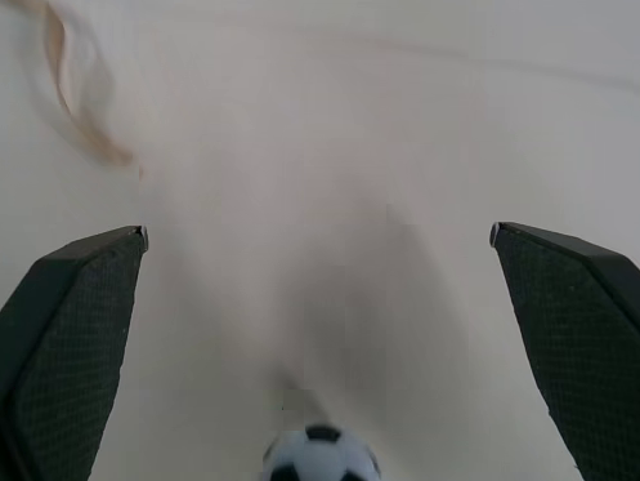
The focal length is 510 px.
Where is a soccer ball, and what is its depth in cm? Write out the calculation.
Pixel: (322, 470)
Endpoints: (262, 467), (379, 467)
Size in pixels = 379 − 262 = 117 px
Real size ≈ 2.1 cm
Depth = focal length × real size / size in pixels = 510 × 2.1 / 117 = 9.2 cm
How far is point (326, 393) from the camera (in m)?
0.118
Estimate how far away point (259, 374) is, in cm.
12.1
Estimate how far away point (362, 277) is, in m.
0.138
